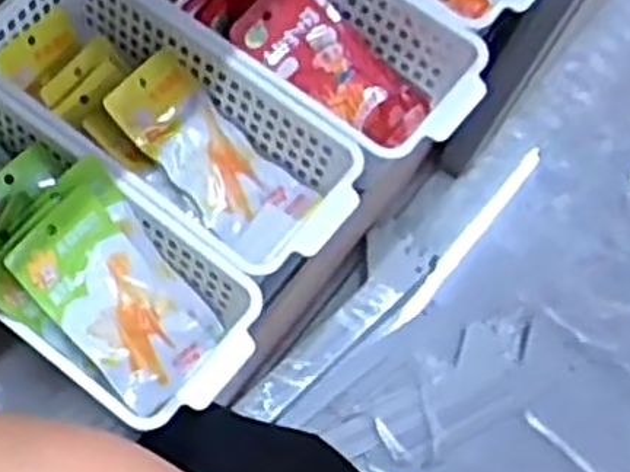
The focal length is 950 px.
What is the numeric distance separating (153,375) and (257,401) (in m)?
0.314

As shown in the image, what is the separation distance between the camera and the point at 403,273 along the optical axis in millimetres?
1034

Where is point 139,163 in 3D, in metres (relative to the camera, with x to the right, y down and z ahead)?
(-0.132, -0.055, 0.705)

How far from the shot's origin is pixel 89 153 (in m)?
0.648

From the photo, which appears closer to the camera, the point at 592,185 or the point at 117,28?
the point at 117,28

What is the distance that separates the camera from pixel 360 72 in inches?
30.49

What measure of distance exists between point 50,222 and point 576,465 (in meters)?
0.649

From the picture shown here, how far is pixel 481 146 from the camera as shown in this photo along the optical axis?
3.742 feet

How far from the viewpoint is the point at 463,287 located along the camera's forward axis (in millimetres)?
1087

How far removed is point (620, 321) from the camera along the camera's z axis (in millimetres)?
1087

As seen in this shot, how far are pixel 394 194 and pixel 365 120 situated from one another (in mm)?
284

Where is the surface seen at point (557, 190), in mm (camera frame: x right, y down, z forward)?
(263, -49, 1152)

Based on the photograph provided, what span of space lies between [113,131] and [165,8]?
0.346ft

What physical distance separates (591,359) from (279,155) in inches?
19.20

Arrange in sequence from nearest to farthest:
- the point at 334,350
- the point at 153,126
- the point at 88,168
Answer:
1. the point at 88,168
2. the point at 153,126
3. the point at 334,350

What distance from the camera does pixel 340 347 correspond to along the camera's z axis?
99.2 centimetres

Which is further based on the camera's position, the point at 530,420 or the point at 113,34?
the point at 530,420

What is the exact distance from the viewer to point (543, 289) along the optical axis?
1091mm

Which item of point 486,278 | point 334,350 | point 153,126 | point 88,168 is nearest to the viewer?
point 88,168

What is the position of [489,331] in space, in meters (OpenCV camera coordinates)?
(0.179, 0.104, 1.069)

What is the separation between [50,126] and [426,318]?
0.535m

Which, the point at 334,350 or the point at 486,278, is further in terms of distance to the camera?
the point at 486,278

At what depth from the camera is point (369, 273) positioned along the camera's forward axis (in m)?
1.033
